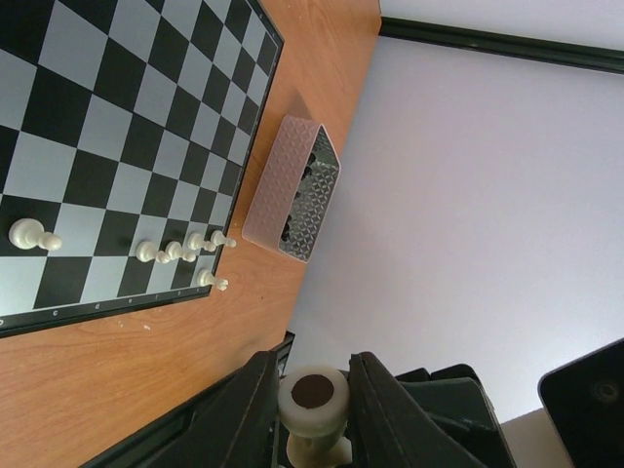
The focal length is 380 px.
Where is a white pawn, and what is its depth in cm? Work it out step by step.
Location: (26, 234)
Opposite edges: (35, 245), (36, 220)
Size in the image = √((36 - 35)² + (245 - 220)²) = 25 px
Real size ≈ 1.3 cm
Distance = focal length · real size / size in the image = 380 · 1.3 / 25 = 19.8 cm
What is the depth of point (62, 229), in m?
0.218
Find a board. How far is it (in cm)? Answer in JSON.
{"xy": [133, 99], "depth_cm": 23.9}
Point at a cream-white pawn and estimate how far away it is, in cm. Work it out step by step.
Location: (148, 253)
Opposite edges: (137, 250), (168, 253)
Size in the image = √((168 - 137)² + (253 - 250)²) = 31 px
Real size ≈ 2.2 cm
Distance = focal length · real size / size in the image = 380 · 2.2 / 31 = 27.0 cm
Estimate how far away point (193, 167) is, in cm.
31.7
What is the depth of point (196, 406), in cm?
49.3
